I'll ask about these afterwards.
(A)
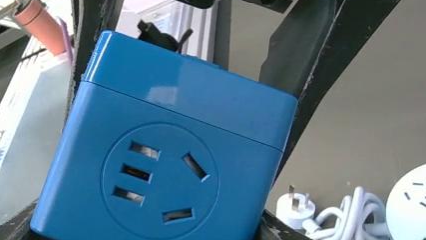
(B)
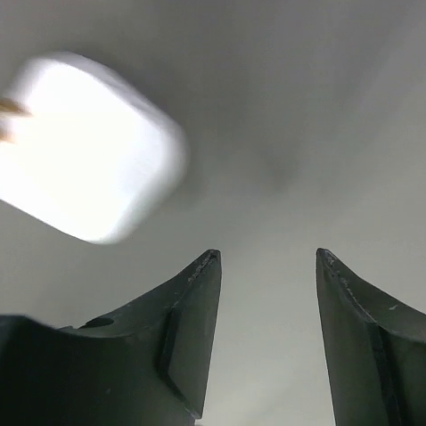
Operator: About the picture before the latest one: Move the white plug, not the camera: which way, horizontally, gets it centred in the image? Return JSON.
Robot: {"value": "left"}
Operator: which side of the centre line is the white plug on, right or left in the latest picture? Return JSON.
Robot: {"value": "left"}
